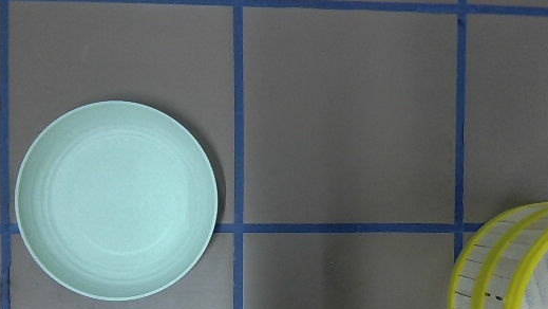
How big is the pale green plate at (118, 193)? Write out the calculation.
True size ≈ 20.0 cm
Edges: (16, 201), (216, 201)
Size in pixels = 216 − 16 = 200 px
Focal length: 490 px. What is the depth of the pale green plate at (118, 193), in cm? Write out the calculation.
Depth = focal length × true size / size in pixels = 490 × 20.0 / 200 = 49.0 cm
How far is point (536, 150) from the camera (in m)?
0.548
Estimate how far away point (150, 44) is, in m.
0.520
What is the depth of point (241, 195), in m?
0.528
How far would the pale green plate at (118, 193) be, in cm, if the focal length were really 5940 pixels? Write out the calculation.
Depth = focal length × true size / size in pixels = 5940 × 20.0 / 200 = 594.0 cm
